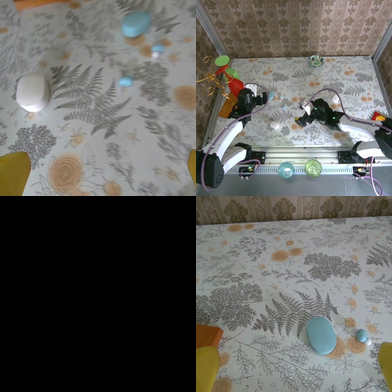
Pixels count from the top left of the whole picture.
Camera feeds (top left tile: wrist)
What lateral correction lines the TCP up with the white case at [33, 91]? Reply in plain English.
Around 10.3 cm to the left.
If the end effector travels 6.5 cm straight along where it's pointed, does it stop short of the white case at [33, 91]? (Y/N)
Y
